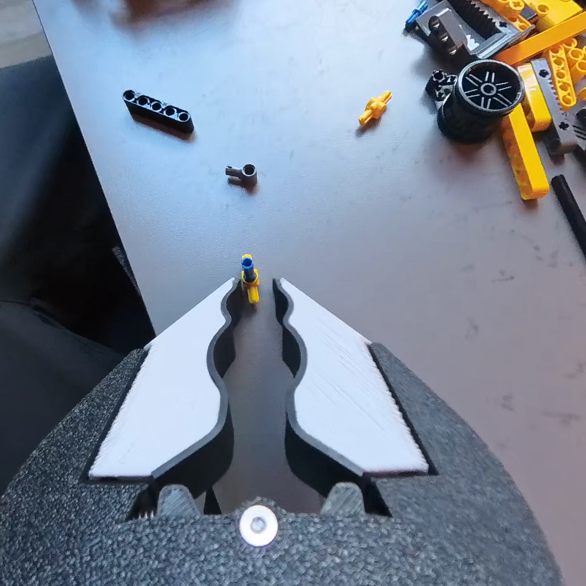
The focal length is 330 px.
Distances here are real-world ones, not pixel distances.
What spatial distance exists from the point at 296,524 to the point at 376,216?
0.481ft

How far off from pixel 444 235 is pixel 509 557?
5.55 inches

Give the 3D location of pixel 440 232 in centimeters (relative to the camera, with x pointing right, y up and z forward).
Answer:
(7.0, 2.9, 17.0)

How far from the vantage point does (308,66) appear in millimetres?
194

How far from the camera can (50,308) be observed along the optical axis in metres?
0.291

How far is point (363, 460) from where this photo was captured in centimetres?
6.5

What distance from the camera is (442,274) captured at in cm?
16.3

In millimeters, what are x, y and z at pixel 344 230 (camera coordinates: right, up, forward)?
(24, 30, 167)

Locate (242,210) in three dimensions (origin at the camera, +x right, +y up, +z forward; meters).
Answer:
(-0.026, 0.041, 0.166)

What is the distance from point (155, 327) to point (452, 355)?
0.135m

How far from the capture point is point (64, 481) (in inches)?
2.16

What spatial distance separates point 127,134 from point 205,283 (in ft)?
0.311

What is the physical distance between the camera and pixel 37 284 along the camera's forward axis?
27.9 cm

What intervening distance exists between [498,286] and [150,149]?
186 mm

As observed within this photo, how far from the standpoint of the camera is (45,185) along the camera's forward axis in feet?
0.944

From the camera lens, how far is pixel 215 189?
0.552 feet

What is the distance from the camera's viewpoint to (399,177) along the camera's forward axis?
17.7cm
